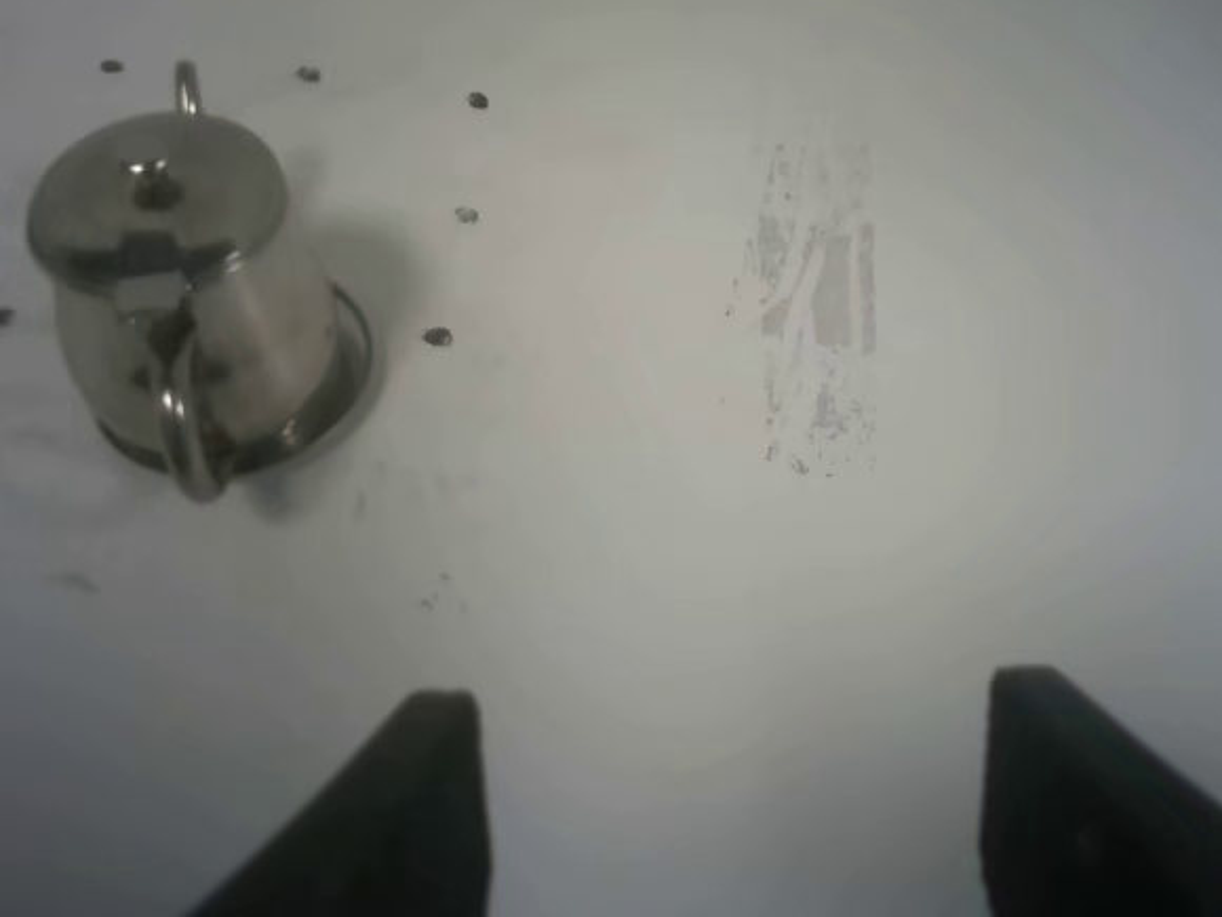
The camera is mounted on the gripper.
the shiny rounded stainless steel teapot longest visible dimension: 11.4 cm
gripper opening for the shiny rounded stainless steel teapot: 7.6 cm
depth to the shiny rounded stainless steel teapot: 37.6 cm
